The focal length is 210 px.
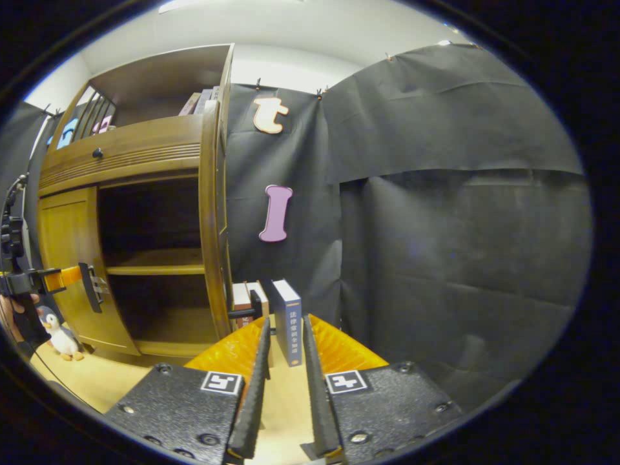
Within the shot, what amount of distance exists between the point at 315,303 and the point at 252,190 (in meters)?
0.865

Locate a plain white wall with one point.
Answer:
(282, 64)

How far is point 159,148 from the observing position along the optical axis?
0.306 meters

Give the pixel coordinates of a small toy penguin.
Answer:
[59,332]

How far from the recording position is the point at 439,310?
1.899 feet

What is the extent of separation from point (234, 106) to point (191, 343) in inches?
50.18

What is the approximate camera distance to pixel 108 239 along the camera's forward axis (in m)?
0.514

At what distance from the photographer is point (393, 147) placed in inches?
27.60

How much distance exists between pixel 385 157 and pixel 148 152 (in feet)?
2.591

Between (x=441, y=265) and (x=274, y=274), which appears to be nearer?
(x=441, y=265)

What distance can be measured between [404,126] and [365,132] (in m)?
0.231

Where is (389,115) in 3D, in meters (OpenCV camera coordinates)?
(0.345, -0.536, 0.677)

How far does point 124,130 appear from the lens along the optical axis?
0.263m

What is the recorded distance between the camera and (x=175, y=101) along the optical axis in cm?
57.1

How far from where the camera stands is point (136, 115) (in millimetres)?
503

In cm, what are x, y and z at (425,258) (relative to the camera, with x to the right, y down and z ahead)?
(41.1, 9.7, 64.2)

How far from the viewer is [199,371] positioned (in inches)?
2.24

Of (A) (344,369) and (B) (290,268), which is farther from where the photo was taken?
(B) (290,268)

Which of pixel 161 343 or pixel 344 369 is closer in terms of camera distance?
pixel 344 369
